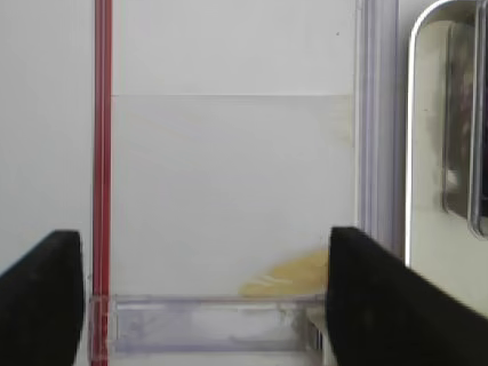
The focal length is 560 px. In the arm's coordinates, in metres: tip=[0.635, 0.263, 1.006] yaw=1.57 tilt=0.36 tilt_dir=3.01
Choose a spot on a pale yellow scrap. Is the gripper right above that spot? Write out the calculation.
Pale yellow scrap: at (293, 275)
Going straight down, the gripper lands at: (182, 179)
Error right in the picture ≈ 0.069 m
Error up in the picture ≈ -0.060 m
Picture right, in the arm's axes = (cos(yaw), sin(yaw)) = (cos(1.57), sin(1.57)) = (0.001, 1.000)
Picture up, in the arm's axes = (-sin(yaw), cos(yaw)) = (-1.000, 0.001)
Move = error right × picture right + error up × picture up = 0.069 × (0.001, 1.000) + (-0.060) × (-1.000, 0.001) = (0.060, 0.069) m
New position = tip + move = (0.635, 0.263) + (0.060, 0.069) = (0.695, 0.332) m
Distance to move = √(0.060² + 0.069²) = 0.091 m
Lined up (within 0.02 m)? 0.091 ≥ 0.02, so no
